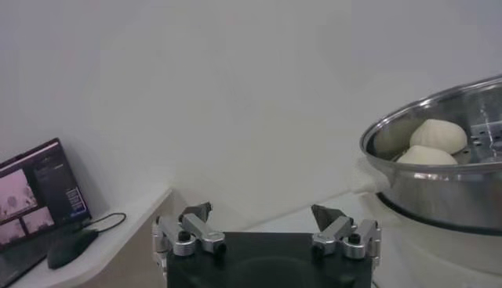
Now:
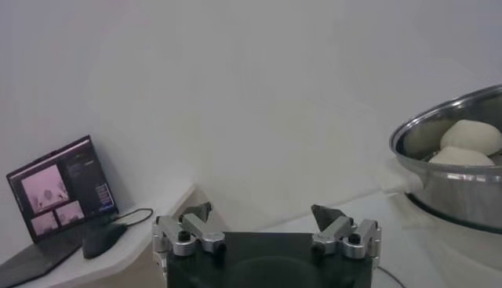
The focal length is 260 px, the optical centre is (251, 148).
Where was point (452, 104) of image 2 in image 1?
[420, 104]
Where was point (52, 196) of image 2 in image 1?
[17, 202]
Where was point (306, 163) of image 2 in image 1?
[283, 163]
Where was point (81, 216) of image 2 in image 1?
[51, 223]
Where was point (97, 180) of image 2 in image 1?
[68, 184]
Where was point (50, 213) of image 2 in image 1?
[16, 220]
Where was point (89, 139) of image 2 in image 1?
[58, 142]
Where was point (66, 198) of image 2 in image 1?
[33, 204]
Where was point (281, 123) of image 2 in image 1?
[258, 123]
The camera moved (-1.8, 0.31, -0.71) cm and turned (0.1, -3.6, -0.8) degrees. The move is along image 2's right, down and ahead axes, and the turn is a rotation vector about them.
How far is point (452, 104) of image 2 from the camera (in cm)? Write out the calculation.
In image 1: (420, 104)
Lens distortion: small
Without the rotation = (420, 104) rotated by (-0.1, 3.6, 0.8) degrees = (445, 105)
Disparity in x = 445 - 452 = -7 px, too small to triangulate
Depth ≈ 43.3 cm
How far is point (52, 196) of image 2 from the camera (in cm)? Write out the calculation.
In image 1: (17, 202)
Lens distortion: small
Without the rotation = (17, 202) rotated by (-0.1, 3.6, 0.8) degrees = (44, 197)
Disparity in x = 44 - 52 = -8 px, too small to triangulate
Depth ≈ 86.0 cm
